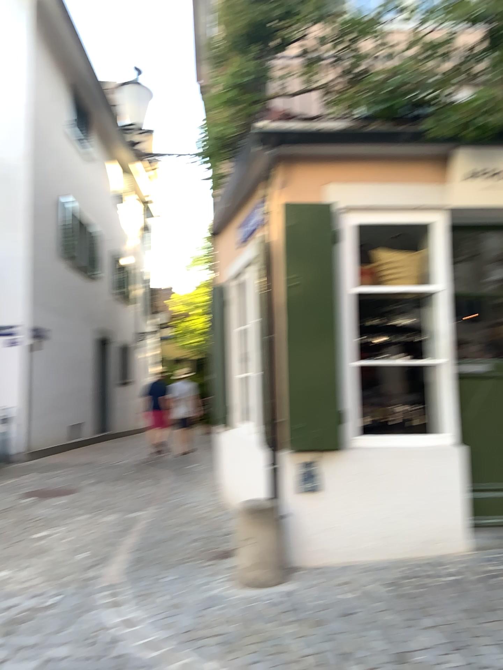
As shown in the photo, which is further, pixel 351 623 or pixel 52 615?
pixel 52 615

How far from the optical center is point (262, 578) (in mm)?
3314

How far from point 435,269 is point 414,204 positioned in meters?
0.49

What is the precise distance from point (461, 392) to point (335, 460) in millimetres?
1163

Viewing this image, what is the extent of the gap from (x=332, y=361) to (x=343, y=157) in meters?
1.45

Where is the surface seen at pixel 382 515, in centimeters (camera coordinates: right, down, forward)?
(88, 126, 373)

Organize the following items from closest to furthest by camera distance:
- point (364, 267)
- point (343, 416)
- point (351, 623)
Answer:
point (351, 623)
point (343, 416)
point (364, 267)

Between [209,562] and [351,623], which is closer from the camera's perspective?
[351,623]

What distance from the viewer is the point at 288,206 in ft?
12.7

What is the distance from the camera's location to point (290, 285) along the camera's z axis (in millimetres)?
3762

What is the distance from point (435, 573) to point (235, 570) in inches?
47.7

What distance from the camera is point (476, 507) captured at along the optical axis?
4.19 metres

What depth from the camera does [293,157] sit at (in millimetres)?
3977

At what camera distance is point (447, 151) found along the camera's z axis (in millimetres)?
3896

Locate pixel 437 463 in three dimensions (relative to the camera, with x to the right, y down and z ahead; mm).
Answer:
(1264, 916, 3768)

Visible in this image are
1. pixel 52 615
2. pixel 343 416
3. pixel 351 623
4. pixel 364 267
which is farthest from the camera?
pixel 364 267

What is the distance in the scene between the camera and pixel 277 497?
378 centimetres

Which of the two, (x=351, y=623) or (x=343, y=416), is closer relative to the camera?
(x=351, y=623)

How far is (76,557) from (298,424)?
2008mm

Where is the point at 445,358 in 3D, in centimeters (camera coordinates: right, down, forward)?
(135, 21, 386)

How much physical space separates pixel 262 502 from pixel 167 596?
778 mm

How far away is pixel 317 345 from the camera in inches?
147

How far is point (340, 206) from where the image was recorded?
391 centimetres
